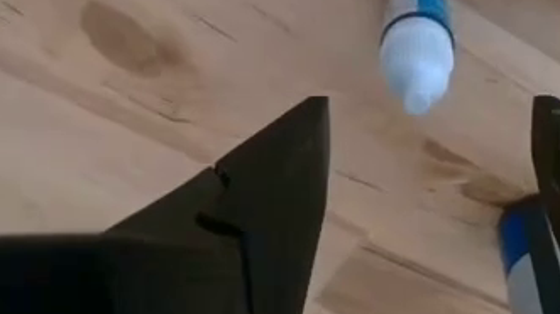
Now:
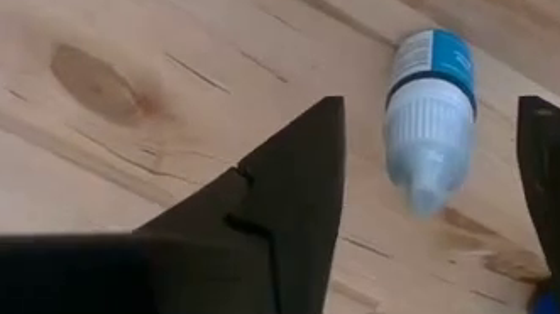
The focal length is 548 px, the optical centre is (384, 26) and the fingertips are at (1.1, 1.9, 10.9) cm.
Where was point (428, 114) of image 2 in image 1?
[415, 47]
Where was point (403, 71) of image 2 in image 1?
[394, 14]
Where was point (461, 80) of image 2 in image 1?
[440, 18]
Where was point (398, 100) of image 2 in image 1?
[390, 35]
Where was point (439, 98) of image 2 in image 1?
[424, 34]
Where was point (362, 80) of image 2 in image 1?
[357, 27]
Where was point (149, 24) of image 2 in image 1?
out of view
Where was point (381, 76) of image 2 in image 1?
[373, 23]
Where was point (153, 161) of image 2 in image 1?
[171, 108]
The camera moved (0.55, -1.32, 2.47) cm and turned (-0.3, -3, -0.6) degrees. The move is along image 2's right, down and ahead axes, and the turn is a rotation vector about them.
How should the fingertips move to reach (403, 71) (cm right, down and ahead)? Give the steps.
Match in image 1: (394, 14)
Lens distortion: small
Corrected for the turn = (394, 14) rotated by (0.3, 3, 0.6) degrees = (423, 11)
Disparity in y = 11 − 71 = -60 px
Pixels from centre = 11 − 26 = -15 px
Depth = (focal length × move down − pixels from centre × move ahead) ÷ disparity = (548 × (-1.32) − (-15) × 2.47) ÷ (-60) = (-723.36 − (-37.05)) ÷ (-60) = -686.31 ÷ (-60) = 11.4 cm
Right of the camera = (x − centre x) × depth ÷ focal length = (403 − 384) × 11.4 ÷ 548 = 0.4 cm
Down from the camera = (y − centre y) × depth ÷ focal length = (71 − 26) × 11.4 ÷ 548 = 0.9 cm
From the fingertips = (right, down, depth) − fingertips = (0.4, 0.9, 11.4) − (1.1, 1.9, 10.9) = (-0.7, -1.0, 0.5) cm
Is that point where the fingertips would close? maybe
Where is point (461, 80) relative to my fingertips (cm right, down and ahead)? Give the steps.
Match in image 1: (440, 18)
Lens distortion: small
Corrected for the turn = (440, 18) rotated by (0.3, 3, 0.6) degrees = (469, 16)
Disparity in y = 16 − 80 = -64 px
Pixels from centre = 16 − 26 = -10 px
Depth = (focal length × move down − pixels from centre × move ahead) ÷ disparity = (548 × (-1.32) − (-10) × 2.47) ÷ (-64) = (-723.36 − (-24.7)) ÷ (-64) = -698.66 ÷ (-64) = 10.9 cm
Right of the camera = (x − centre x) × depth ÷ focal length = (461 − 384) × 10.9 ÷ 548 = 1.5 cm
Down from the camera = (y − centre y) × depth ÷ focal length = (80 − 26) × 10.9 ÷ 548 = 1.1 cm
From the fingertips = (right, down, depth) − fingertips = (1.5, 1.1, 10.9) − (1.1, 1.9, 10.9) = (0.4, -0.8, 0.0) cm
Is that point where the fingertips would close? yes
